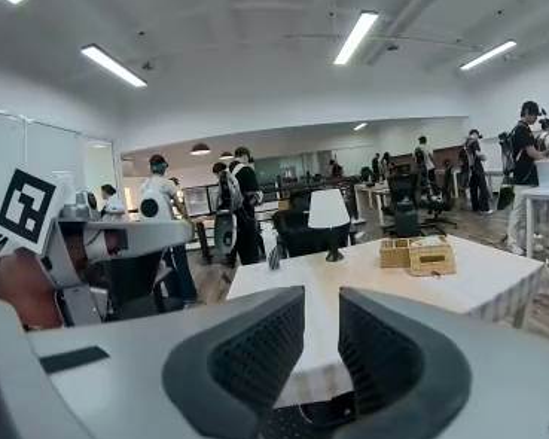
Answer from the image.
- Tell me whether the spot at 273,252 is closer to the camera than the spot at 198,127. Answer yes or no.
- yes
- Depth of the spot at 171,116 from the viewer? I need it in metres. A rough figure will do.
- 4.0 metres
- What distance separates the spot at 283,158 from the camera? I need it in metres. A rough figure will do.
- 5.0 metres
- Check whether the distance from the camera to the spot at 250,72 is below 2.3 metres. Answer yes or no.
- no
